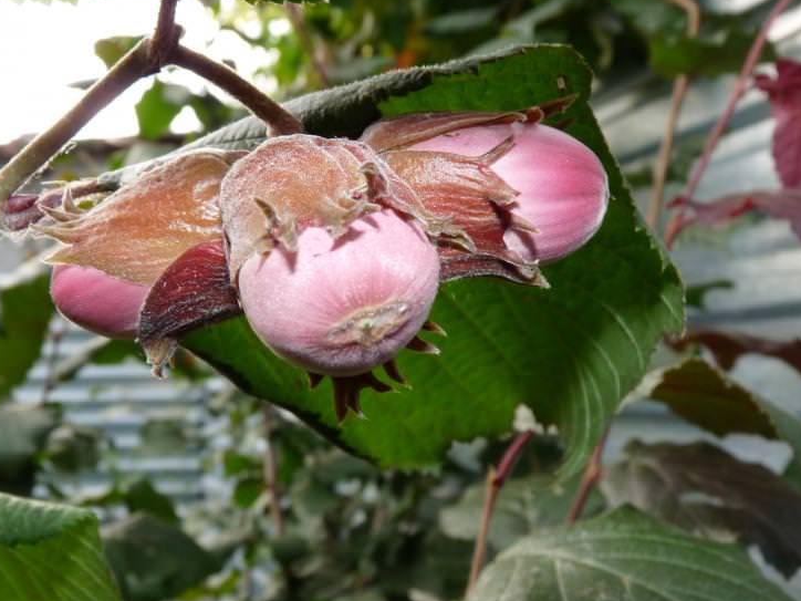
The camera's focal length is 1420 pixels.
Determine the physical width of the pink nut shell at (342, 294). Measure in centimeters. Just the number. 1.6
Could you tell me whether the green leaf at (485, 315) would fit into a gap 9 centimeters wide? Yes
How far from the camera would you say the green leaf at (485, 315) is? Measure in centimeters. Just the number. 17.8
